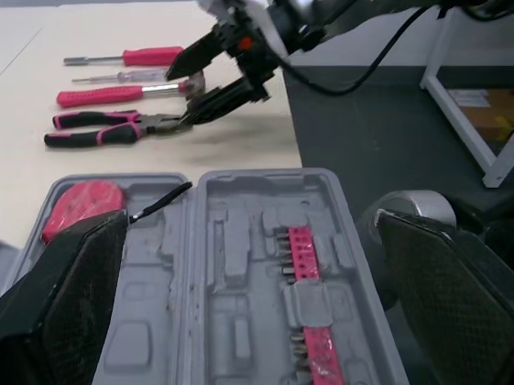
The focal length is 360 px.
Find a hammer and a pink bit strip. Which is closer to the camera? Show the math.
Hammer: at (191, 87), depth: about 43.7 cm
Pink bit strip: at (323, 360), depth: about 20.6 cm
Depths: 20.6 < 43.7
Answer: pink bit strip
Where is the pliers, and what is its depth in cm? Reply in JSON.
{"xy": [130, 126], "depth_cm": 37.7}
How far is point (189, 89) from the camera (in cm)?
43.6
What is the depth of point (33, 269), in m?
0.067
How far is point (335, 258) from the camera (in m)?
0.258
